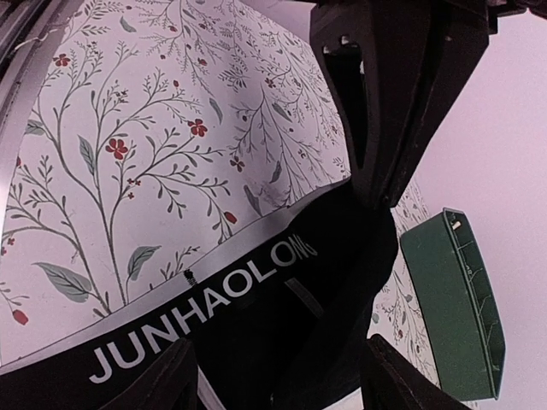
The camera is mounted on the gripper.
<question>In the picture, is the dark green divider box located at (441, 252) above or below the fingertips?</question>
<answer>Above.</answer>
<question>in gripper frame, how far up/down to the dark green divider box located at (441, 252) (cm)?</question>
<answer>12.4 centimetres down.</answer>
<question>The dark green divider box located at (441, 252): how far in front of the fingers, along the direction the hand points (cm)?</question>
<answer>About 22.6 centimetres.</answer>
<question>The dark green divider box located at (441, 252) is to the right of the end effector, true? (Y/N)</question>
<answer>Y.</answer>
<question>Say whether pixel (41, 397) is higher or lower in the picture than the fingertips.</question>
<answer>Lower.</answer>
